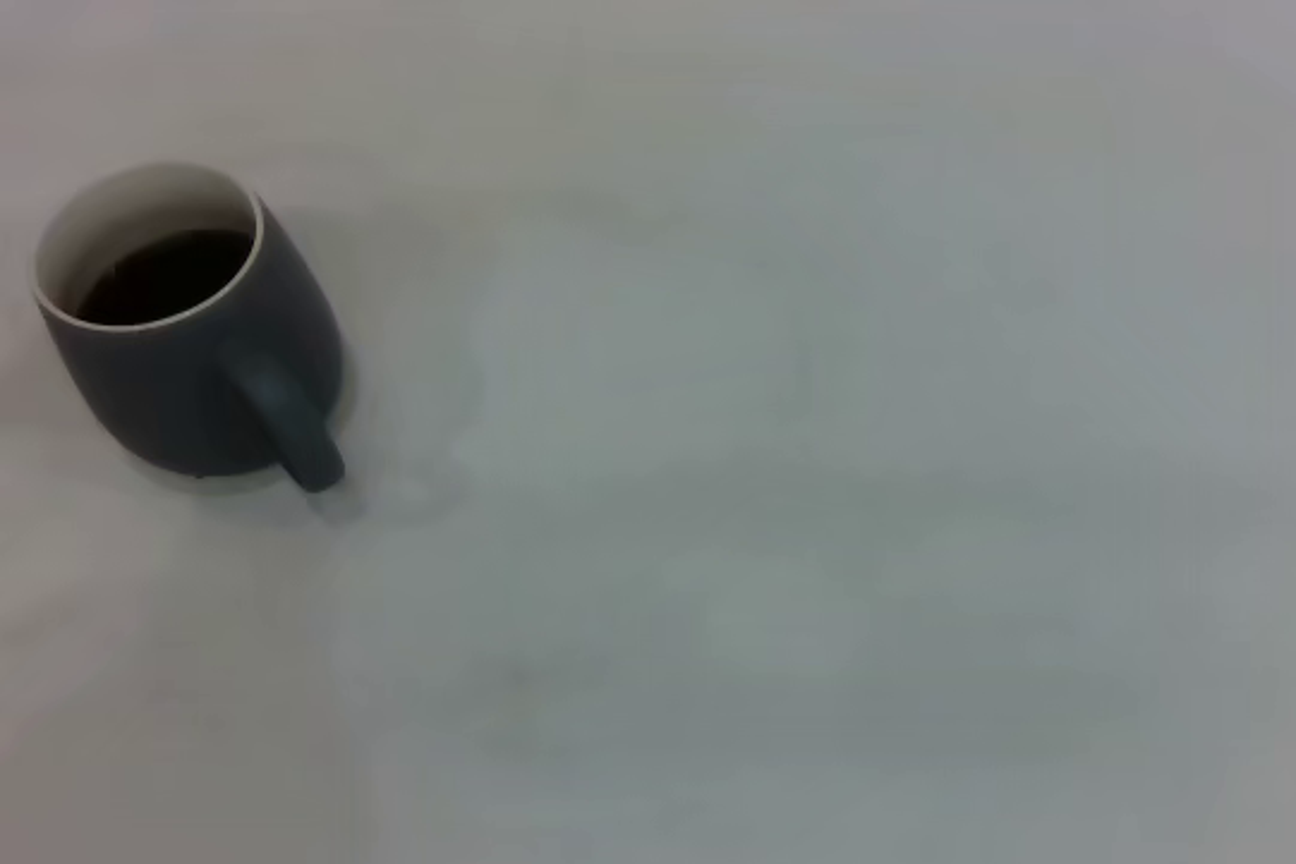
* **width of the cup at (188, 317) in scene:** 91 millimetres
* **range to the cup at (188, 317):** 494 millimetres
